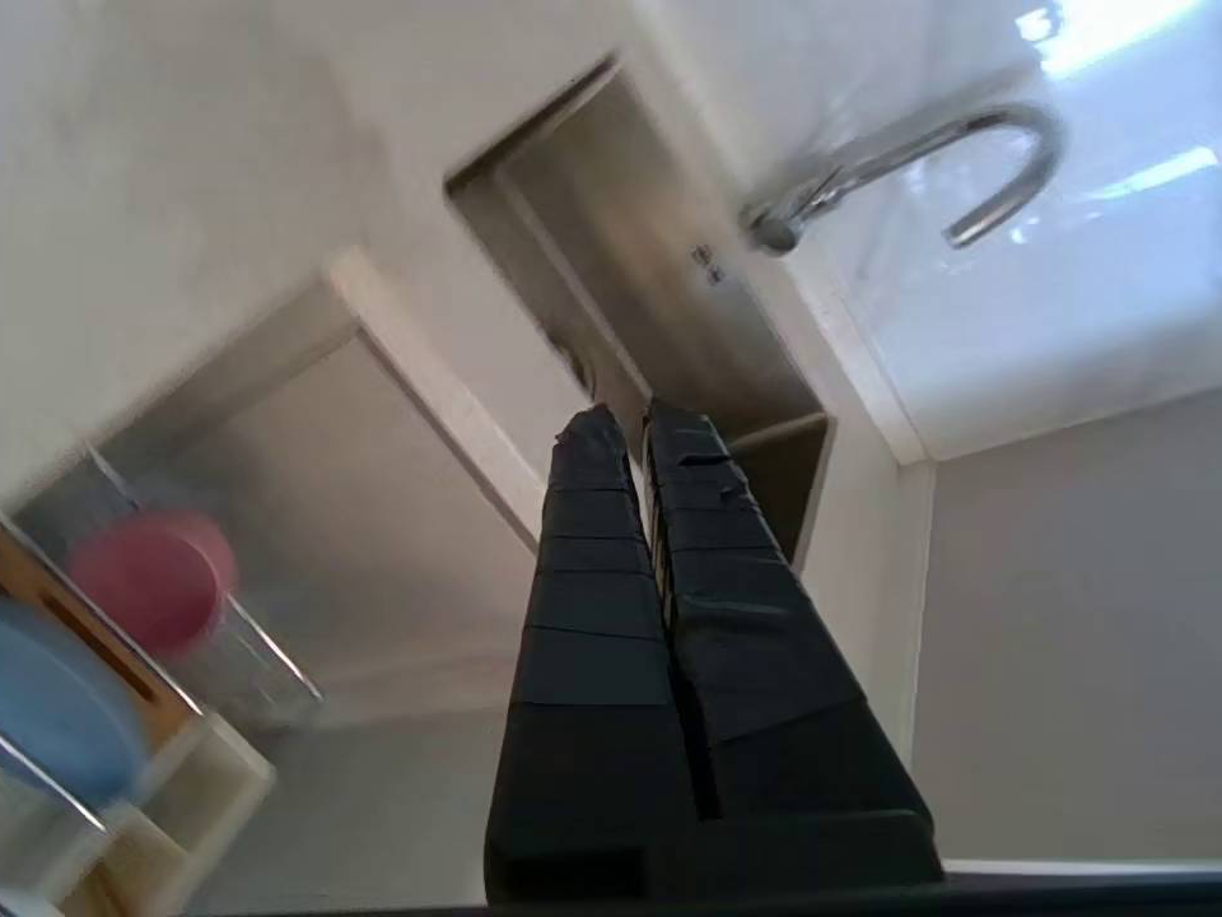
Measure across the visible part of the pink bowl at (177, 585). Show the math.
Physical span ≈ 10.0 cm
Endpoints: (116, 525), (214, 622)
Span in the image = √((214 − 116)² + (622 − 525)²) = 138 px
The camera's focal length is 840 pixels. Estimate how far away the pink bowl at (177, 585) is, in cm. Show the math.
Depth = focal length × physical span / span in the image = 840 × 10.0 / 138 = 60.9 cm
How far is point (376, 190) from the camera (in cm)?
54.4
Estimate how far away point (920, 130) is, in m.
0.91
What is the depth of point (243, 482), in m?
0.79
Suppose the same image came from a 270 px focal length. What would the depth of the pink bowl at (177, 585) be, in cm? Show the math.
Depth = focal length × physical span / span in the image = 270 × 10.0 / 138 = 19.6 cm
